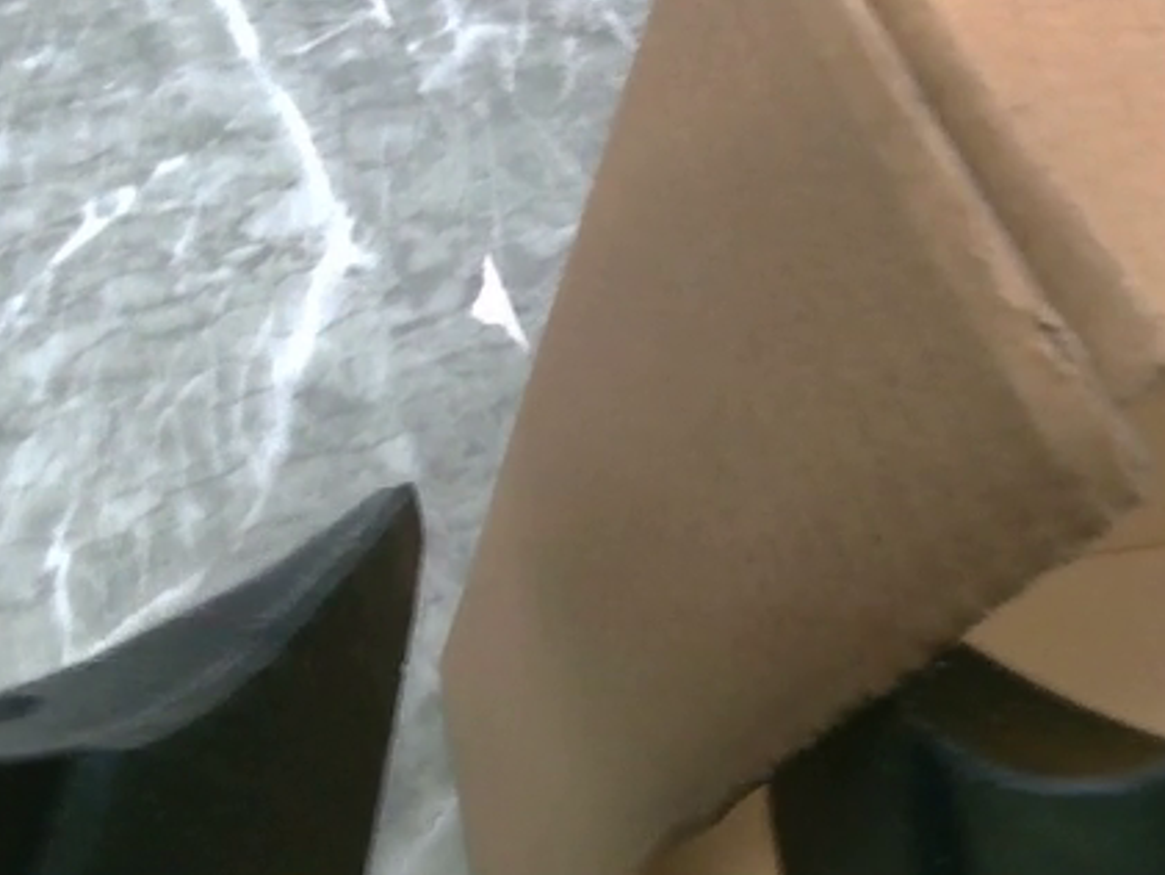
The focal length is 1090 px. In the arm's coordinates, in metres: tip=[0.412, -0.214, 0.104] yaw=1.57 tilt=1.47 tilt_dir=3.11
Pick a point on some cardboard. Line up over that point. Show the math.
Cardboard: at (1047, 220)
Where the gripper would land: (578, 520)
Error right in the picture ≈ 0.004 m
Error up in the picture ≈ -0.026 m, ignoring height (the point only appears above the landing spot because of the viewpoint)
Picture right, in the arm's axes = (cos(yaw), sin(yaw)) = (cos(1.57), sin(1.57)) = (0.001, 1.000)
Picture up, in the arm's axes = (-sin(yaw), cos(yaw)) = (-1.000, 0.001)
Move = error right × picture right + error up × picture up = 0.004 × (0.001, 1.000) + (-0.026) × (-1.000, 0.001) = (0.026, 0.004) m
New position = tip + move = (0.412, -0.214) + (0.026, 0.004) = (0.438, -0.210) m
Length of the move = √(0.026² + 0.004²) = 0.026 m
Lined up before moving (within 0.02 m)? 0.026 ≥ 0.02, so no
